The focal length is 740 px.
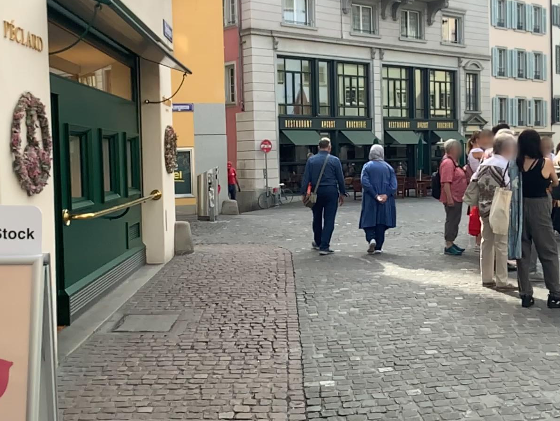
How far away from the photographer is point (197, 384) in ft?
15.7

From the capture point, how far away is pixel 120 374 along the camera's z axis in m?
4.99

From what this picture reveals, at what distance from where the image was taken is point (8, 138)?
4465 millimetres

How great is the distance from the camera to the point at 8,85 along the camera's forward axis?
4495mm

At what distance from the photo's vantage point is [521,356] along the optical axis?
5.01 metres

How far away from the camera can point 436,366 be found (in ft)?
16.1

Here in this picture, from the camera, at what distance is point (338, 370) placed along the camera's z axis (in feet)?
16.5

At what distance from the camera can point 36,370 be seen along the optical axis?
104 inches
